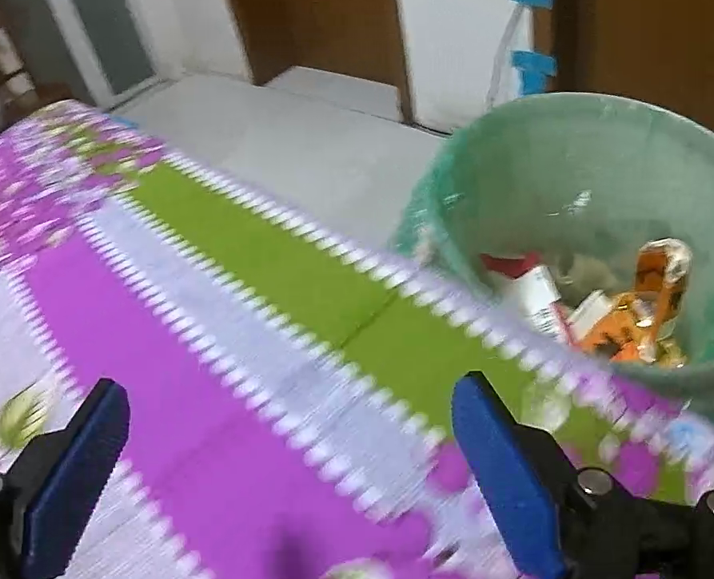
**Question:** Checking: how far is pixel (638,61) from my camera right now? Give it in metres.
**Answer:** roughly 1.156 metres

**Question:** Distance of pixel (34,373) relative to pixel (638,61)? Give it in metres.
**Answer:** roughly 1.547 metres

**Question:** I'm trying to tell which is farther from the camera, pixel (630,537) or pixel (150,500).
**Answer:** pixel (150,500)

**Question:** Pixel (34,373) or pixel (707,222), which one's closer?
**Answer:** pixel (34,373)

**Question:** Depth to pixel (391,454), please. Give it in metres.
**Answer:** roughly 0.174 metres

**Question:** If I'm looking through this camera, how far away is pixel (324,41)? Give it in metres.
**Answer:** roughly 1.974 metres

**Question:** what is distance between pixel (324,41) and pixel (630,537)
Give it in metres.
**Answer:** roughly 2.226 metres

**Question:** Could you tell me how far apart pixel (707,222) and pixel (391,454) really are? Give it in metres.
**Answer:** roughly 0.311 metres

